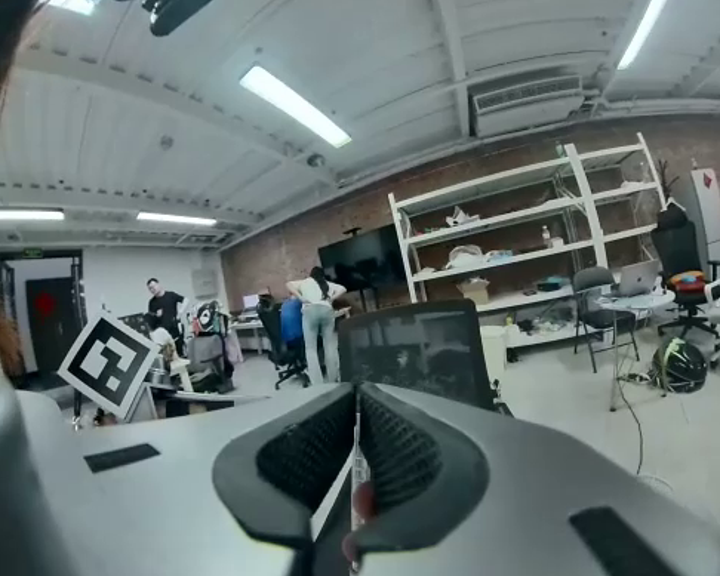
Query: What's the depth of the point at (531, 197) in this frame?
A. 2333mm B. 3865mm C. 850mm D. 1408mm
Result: A. 2333mm
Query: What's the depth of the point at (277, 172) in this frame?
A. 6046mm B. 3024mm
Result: B. 3024mm
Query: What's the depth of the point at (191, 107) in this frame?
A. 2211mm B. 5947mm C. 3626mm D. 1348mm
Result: D. 1348mm
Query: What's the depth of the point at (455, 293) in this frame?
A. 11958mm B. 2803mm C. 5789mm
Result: B. 2803mm
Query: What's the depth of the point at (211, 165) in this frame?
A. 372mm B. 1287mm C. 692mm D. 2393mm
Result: D. 2393mm
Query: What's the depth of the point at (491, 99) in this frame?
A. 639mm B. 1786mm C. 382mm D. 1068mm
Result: B. 1786mm
